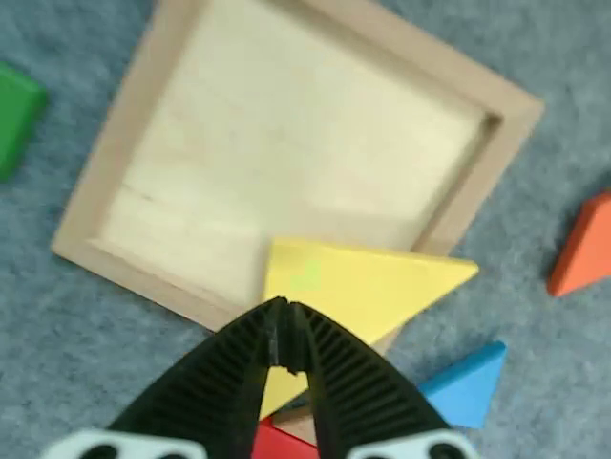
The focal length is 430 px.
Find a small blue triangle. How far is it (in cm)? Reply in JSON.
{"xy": [461, 392], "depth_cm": 15.7}
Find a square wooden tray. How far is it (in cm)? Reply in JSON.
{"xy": [310, 119], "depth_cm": 14.4}
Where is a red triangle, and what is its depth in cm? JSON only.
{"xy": [584, 262], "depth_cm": 14.5}
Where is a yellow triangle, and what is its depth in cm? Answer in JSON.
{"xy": [369, 291], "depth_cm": 14.4}
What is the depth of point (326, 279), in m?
0.15
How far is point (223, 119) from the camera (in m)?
0.14
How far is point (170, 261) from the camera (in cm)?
15.5
